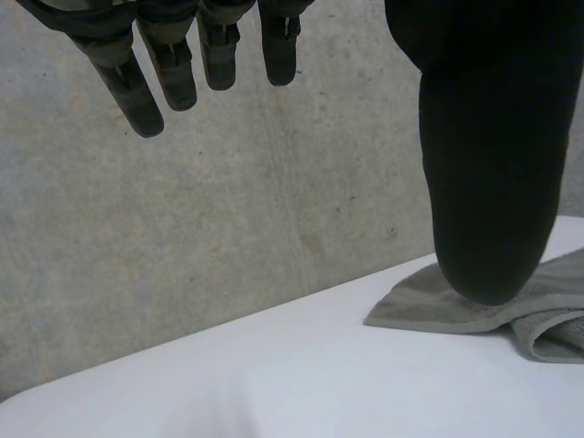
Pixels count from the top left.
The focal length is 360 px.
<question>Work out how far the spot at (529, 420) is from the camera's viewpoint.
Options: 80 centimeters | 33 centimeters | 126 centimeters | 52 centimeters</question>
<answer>33 centimeters</answer>
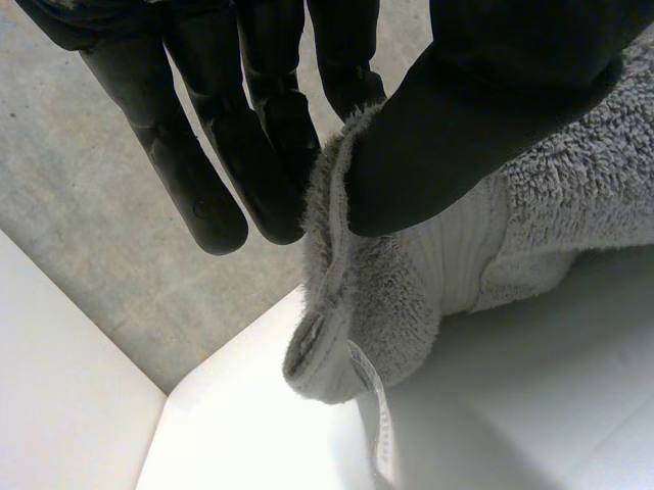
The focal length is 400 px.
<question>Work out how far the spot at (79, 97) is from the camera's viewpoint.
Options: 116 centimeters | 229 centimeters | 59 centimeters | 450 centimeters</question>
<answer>59 centimeters</answer>
